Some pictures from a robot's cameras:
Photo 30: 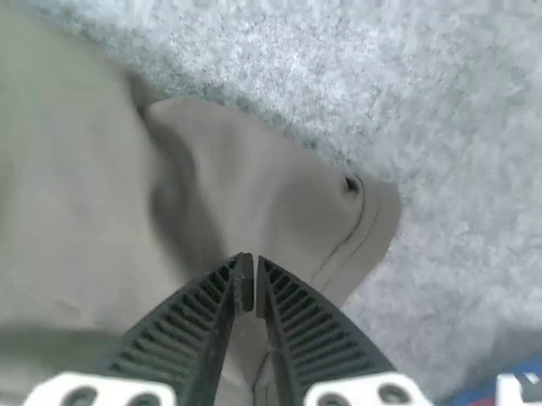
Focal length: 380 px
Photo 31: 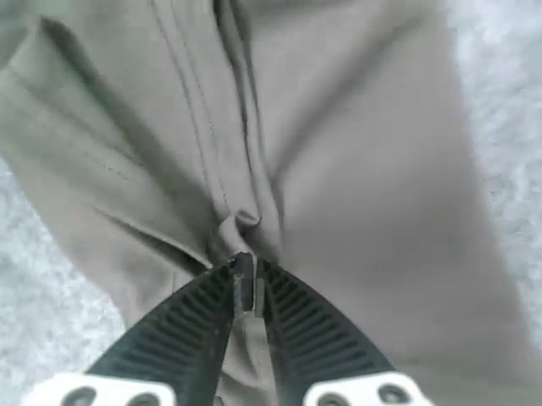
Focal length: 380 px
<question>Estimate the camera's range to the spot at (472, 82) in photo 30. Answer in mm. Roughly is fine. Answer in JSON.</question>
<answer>{"answer_mm": 161}</answer>
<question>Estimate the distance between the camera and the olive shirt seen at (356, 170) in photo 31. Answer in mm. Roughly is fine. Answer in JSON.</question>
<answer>{"answer_mm": 131}</answer>
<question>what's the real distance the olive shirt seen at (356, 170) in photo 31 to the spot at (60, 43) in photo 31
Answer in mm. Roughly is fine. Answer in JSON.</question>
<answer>{"answer_mm": 103}</answer>
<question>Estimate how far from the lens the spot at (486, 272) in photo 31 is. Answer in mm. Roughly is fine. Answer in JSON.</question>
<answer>{"answer_mm": 148}</answer>
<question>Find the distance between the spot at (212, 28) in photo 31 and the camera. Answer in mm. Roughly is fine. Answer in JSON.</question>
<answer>{"answer_mm": 117}</answer>
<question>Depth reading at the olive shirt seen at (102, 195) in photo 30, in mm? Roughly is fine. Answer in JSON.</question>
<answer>{"answer_mm": 141}</answer>
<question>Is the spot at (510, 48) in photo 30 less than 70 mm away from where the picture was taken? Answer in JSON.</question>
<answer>{"answer": false}</answer>
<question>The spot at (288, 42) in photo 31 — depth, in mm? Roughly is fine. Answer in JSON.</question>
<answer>{"answer_mm": 117}</answer>
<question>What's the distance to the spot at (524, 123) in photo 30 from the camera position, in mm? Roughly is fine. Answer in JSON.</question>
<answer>{"answer_mm": 167}</answer>
